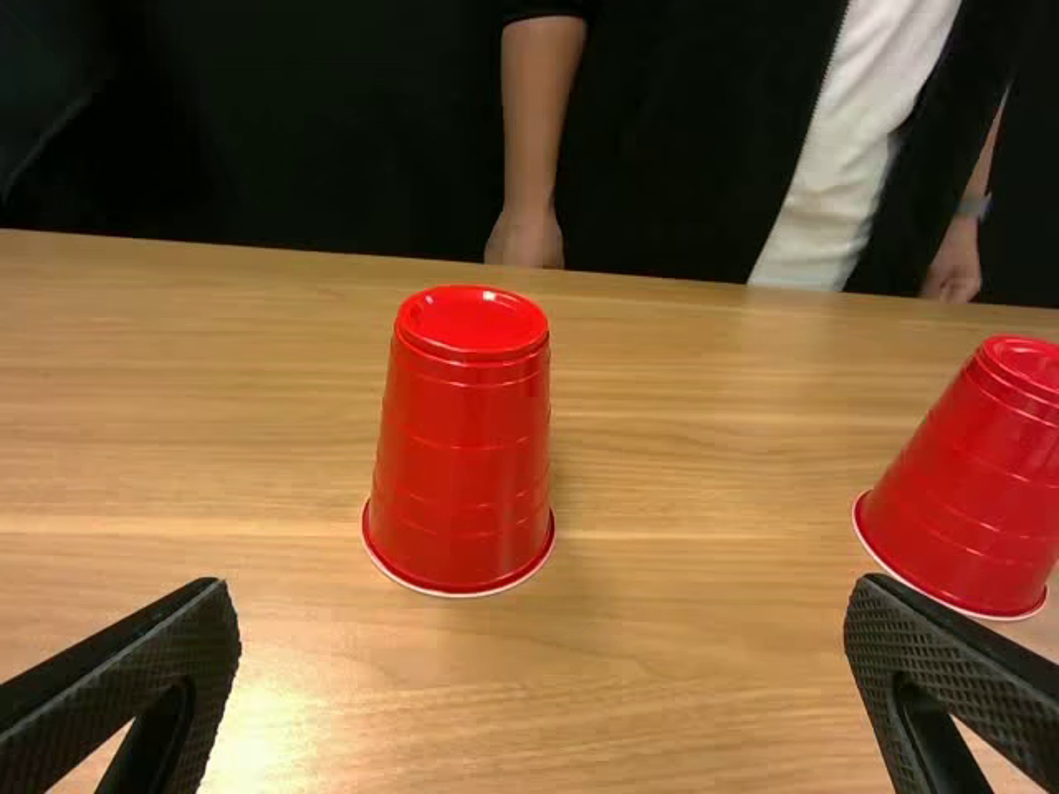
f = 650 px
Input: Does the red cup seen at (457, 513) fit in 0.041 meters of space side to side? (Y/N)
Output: N
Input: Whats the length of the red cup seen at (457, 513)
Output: approx. 0.133 meters
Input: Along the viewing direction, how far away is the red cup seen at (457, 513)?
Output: approx. 0.261 meters
